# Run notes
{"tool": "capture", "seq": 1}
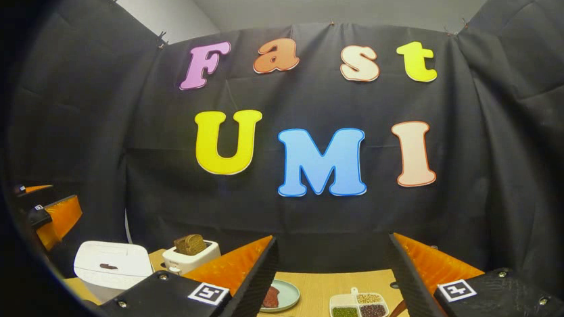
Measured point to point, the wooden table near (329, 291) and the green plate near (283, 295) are 15.1 centimetres apart.
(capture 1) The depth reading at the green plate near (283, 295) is 56.4 centimetres.
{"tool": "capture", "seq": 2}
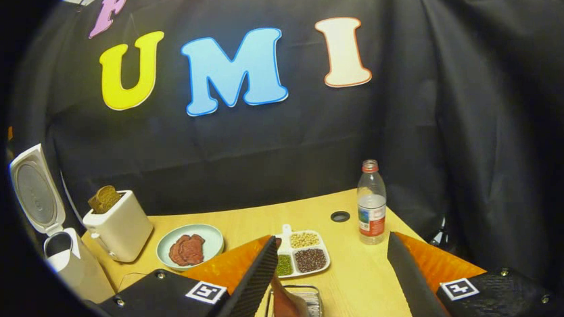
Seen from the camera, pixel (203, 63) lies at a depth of 64.4 centimetres.
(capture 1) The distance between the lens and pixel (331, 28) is 100.0 centimetres.
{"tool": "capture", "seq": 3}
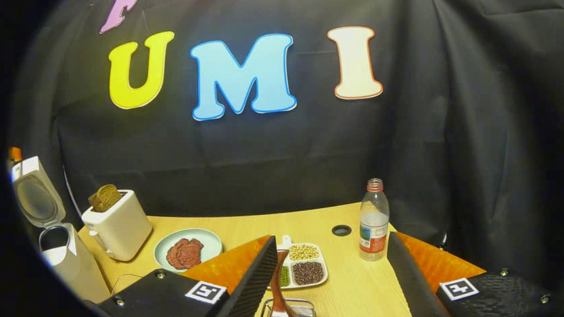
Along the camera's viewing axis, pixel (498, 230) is 35.4 centimetres out.
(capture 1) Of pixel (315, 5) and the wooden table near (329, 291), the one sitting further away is pixel (315, 5).
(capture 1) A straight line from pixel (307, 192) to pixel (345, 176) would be 17.0 centimetres long.
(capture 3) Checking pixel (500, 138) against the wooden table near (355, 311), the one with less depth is the wooden table near (355, 311).
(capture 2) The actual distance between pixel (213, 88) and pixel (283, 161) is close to 37.1 centimetres.
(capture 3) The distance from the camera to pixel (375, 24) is 60.8 centimetres.
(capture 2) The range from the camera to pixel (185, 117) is 68.6 centimetres.
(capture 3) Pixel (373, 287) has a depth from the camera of 33.2 centimetres.
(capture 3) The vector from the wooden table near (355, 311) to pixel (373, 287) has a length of 7.4 centimetres.
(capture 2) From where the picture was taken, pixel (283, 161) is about 74.6 centimetres away.
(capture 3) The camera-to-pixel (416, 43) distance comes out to 57.3 centimetres.
